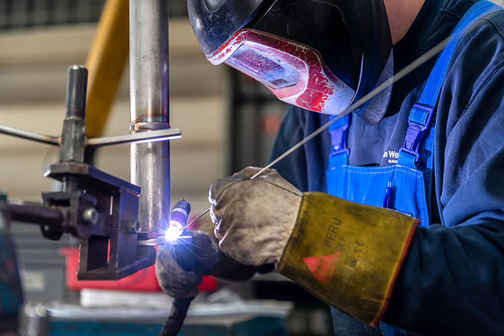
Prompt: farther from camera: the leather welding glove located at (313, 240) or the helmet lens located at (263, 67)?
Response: The helmet lens is the more distant one.

